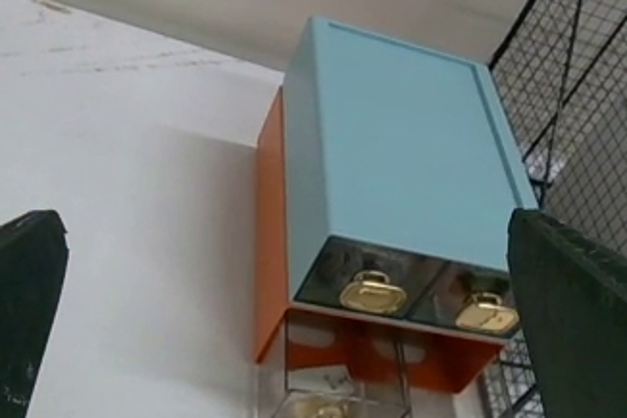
distance from the brass knob seen at 370,291 to the drawer box seen at 408,182 is roughly 8 cm
In reality, the drawer box seen at 408,182 is 18 cm wide.
The range from the camera to the drawer box seen at 408,182 is 49 cm.
